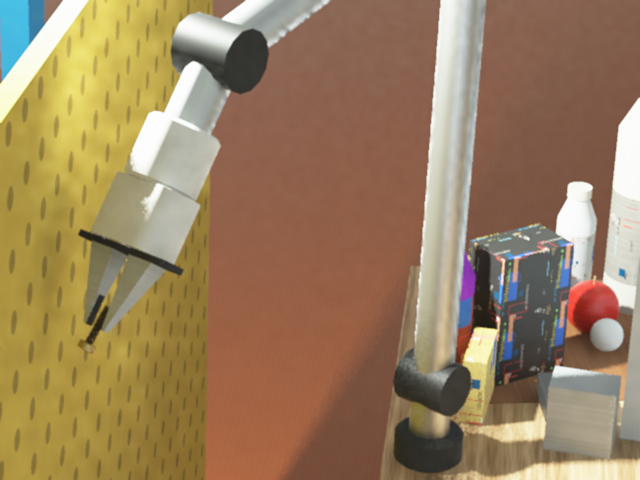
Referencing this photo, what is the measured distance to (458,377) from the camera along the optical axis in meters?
2.116

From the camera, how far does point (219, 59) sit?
1.679m

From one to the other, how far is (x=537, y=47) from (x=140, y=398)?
11.119 ft

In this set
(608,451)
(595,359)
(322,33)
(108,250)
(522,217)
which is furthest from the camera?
(322,33)

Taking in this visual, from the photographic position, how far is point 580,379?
2.188 metres

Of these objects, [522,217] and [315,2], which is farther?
[522,217]

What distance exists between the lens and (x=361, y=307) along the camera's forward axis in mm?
3906

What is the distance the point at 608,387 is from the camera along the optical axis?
7.129ft

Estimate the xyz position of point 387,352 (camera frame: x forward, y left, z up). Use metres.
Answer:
(3.734, -0.126, -0.210)

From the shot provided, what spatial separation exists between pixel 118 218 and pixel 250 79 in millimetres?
164

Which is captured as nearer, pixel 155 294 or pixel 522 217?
pixel 155 294

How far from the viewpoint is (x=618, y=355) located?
2412 millimetres

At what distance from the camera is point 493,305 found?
2.294m

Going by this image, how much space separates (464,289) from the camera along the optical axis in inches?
88.95

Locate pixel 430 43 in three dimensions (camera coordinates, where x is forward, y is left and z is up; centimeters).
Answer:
(542.1, -29.9, 53.2)

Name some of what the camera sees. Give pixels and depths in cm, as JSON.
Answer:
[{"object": "bottle", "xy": [579, 229], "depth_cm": 252.1}]

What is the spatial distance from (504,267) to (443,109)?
0.320 metres

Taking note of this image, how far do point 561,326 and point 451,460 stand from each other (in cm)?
28.4
